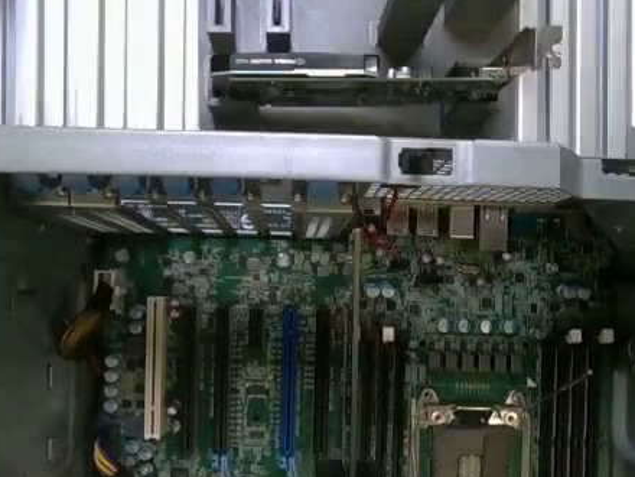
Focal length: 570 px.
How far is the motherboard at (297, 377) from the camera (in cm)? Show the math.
Physical size ≈ 27.2 cm
Endpoints: (103, 390), (539, 362)
Size in the image = √((539 - 103)² + (390 - 362)²) = 437 px
Depth = focal length · physical size / size in the image = 570 · 27.2 / 437 = 35.5 cm
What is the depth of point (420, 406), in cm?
35.6
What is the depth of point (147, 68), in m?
0.372
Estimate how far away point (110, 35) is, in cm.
37.1
